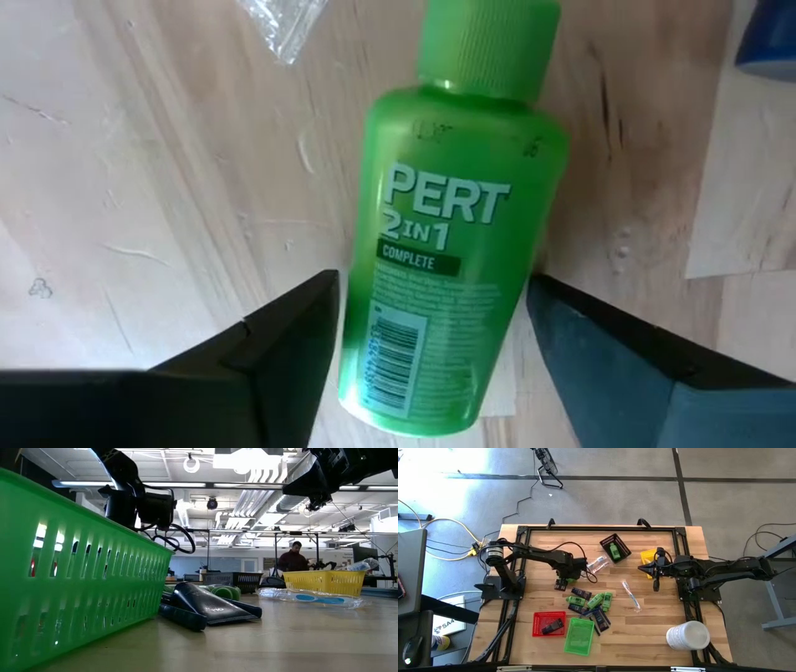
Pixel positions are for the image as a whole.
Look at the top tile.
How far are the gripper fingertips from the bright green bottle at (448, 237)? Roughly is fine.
about 0.04 m
